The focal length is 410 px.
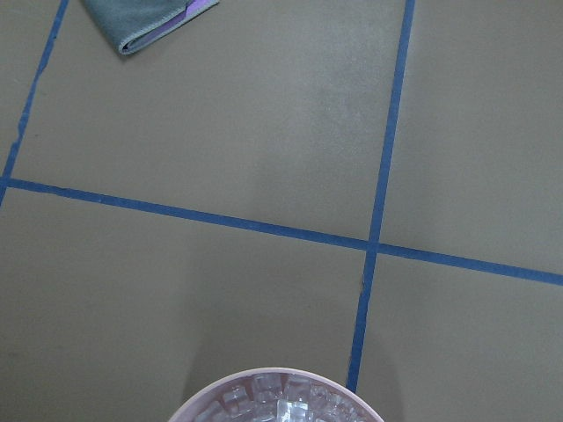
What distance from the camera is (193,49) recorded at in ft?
1.508

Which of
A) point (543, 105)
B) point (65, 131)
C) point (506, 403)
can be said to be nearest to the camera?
point (506, 403)

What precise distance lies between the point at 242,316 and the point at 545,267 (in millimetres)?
296

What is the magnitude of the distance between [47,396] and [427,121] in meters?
0.470

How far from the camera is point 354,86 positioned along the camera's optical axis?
43.7cm

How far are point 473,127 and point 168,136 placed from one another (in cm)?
32.2

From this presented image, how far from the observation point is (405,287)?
0.394 metres

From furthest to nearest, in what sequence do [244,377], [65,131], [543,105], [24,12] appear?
1. [24,12]
2. [65,131]
3. [543,105]
4. [244,377]

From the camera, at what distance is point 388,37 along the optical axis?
44.5cm

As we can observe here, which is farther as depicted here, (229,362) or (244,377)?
(229,362)

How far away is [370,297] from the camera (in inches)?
15.53

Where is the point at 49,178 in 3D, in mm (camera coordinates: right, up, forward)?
(-253, 35, 442)

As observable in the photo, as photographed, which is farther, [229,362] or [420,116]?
[420,116]

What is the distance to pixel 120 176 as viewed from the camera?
17.19 inches

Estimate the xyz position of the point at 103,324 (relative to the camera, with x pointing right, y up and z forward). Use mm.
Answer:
(-179, -115, 407)

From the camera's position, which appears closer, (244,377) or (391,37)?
(244,377)

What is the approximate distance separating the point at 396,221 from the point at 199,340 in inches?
8.95

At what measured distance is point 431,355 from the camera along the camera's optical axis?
0.381 metres

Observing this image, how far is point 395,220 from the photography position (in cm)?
40.7

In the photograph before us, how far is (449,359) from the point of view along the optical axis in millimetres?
379

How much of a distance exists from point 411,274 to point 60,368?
0.358m

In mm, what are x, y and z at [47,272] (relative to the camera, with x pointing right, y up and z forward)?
(-245, -65, 422)

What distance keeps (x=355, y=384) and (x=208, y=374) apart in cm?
14.0
